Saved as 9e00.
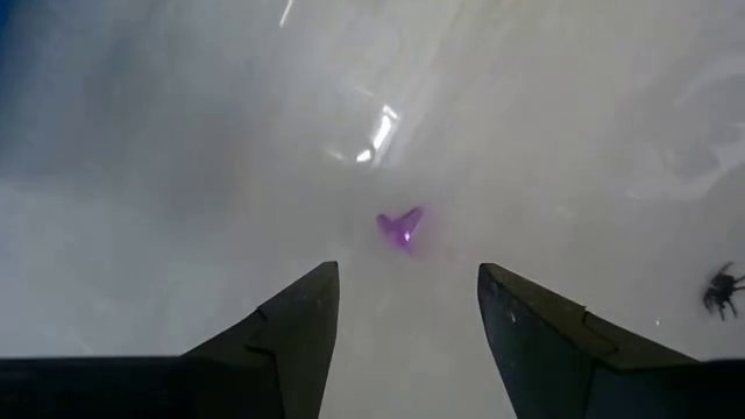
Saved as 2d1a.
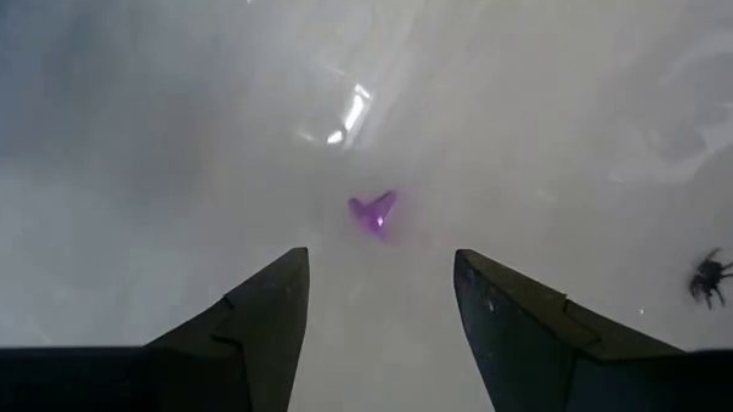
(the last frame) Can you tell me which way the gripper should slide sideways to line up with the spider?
Right.

